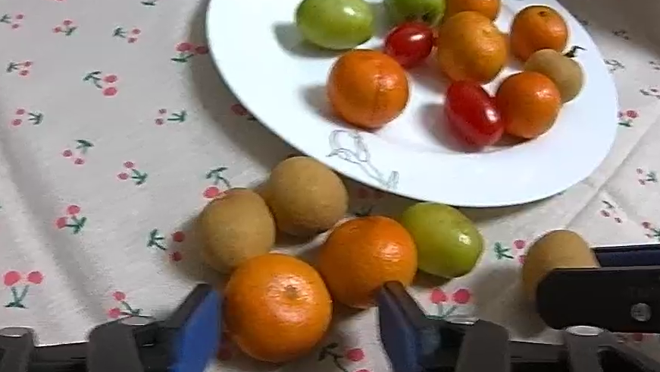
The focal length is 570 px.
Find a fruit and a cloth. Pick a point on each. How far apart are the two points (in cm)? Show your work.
Fruit: pixel (367, 253), depth ≈ 16.9 cm
Cloth: pixel (8, 143), depth ≈ 20.8 cm
Difference across the image ≈ 14.3 cm
Depth difference = 20.8 − 16.9 = 3.9 cm
Straight-line distance = √(difference across the image² + depth difference²) = √(14.3² + 3.9²) = 14.8 cm
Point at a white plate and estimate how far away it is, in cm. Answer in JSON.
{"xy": [273, 71], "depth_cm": 23.8}
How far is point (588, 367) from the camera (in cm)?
8.0
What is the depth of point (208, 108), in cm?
23.4
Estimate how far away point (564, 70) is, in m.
0.24
